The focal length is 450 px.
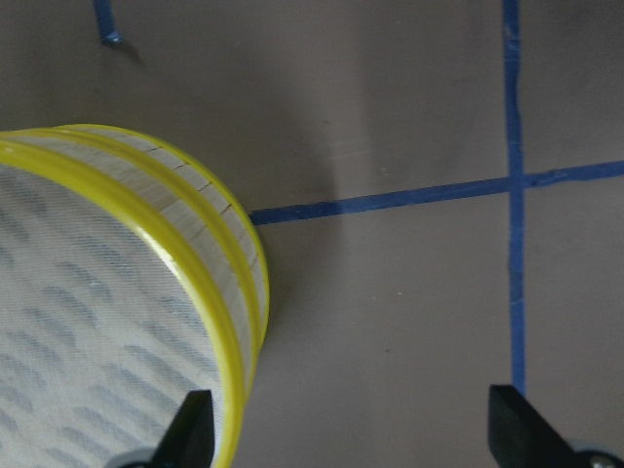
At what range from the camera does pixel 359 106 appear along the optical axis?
0.29 metres

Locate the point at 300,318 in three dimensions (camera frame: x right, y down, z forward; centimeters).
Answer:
(-0.9, 6.0, 32.1)

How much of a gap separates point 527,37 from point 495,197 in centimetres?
9.9

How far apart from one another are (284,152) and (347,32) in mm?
82

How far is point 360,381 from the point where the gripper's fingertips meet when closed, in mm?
182

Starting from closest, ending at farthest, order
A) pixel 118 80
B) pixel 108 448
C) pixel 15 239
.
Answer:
pixel 15 239 < pixel 108 448 < pixel 118 80

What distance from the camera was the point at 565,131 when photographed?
0.29 metres

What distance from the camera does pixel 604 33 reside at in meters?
0.27

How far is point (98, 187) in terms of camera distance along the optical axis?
6.94 inches

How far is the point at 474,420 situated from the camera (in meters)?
0.34

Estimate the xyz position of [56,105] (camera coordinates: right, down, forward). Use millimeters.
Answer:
(-163, -81, 285)

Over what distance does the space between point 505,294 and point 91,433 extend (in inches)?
10.71

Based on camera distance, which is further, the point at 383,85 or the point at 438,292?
the point at 438,292

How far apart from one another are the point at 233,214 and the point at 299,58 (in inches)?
4.12

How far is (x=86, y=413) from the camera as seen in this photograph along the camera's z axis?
0.24 m

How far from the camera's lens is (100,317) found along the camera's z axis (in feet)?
0.74

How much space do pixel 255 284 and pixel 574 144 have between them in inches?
8.69

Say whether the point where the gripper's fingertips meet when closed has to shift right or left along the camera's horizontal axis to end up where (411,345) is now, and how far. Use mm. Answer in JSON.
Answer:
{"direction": "right", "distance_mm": 59}

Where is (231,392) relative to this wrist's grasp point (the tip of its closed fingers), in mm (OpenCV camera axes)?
(-48, 13, 41)

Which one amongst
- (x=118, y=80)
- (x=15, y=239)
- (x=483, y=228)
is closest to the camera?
(x=15, y=239)

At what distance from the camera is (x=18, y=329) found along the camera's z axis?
228 millimetres

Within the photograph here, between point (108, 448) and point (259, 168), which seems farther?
point (259, 168)

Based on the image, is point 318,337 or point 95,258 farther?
point 318,337

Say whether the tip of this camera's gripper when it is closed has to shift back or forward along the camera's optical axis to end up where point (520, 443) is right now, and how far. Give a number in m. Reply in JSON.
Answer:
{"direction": "back", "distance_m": 0.035}

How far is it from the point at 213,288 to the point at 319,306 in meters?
0.14

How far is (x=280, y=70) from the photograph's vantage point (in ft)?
0.92

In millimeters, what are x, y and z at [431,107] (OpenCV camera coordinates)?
(74, -80, 286)
